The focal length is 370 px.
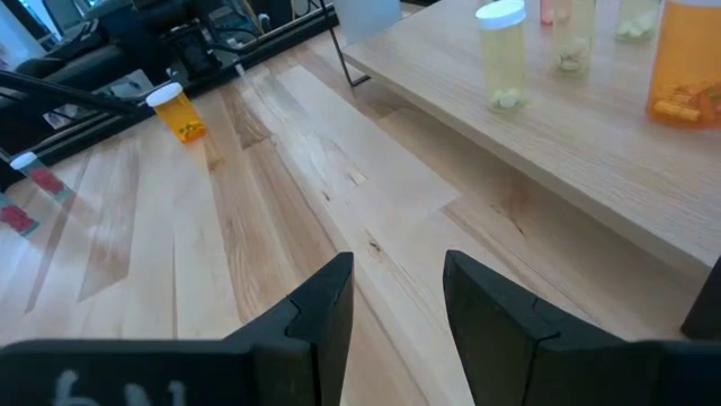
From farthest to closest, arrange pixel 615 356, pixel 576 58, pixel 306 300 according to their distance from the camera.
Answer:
pixel 576 58 → pixel 306 300 → pixel 615 356

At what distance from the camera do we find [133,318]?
273mm

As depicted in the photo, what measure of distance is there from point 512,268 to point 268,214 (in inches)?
7.92

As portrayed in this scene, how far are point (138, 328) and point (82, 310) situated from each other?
0.248 feet

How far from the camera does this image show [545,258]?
205mm

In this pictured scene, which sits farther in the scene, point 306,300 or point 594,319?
point 594,319

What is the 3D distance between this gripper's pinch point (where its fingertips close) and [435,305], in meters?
0.108

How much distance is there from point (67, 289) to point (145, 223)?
0.085m

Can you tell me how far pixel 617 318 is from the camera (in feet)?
0.561

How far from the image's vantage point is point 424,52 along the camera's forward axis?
1.132 feet

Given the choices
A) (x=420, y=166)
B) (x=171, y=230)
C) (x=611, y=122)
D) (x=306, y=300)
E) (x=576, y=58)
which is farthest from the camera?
(x=171, y=230)

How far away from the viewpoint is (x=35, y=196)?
518 mm

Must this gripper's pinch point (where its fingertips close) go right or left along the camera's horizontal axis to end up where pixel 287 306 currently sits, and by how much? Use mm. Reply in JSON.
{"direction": "left", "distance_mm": 25}

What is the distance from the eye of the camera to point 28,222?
0.441 metres

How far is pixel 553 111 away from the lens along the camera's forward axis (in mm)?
223

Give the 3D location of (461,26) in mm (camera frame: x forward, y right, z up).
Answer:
(365, 99, 179)

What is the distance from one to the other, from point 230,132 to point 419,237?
0.328 metres

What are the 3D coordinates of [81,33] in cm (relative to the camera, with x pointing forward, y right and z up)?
(94.0, -73.4, 44.7)

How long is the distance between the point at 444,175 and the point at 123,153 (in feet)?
1.616

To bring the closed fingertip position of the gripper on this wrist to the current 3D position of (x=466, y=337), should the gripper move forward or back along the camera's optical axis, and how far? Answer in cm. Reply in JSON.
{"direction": "back", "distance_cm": 2.4}

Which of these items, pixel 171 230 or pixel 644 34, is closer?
pixel 644 34

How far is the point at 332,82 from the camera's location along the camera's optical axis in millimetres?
486

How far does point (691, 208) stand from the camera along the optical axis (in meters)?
0.149

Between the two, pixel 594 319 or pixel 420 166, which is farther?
pixel 420 166

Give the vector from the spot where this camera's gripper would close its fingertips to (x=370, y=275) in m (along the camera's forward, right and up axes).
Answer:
(0.126, -0.006, -0.027)

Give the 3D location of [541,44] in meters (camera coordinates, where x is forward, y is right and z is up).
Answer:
(0.287, 0.142, 0.127)

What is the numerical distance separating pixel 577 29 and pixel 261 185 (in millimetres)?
280
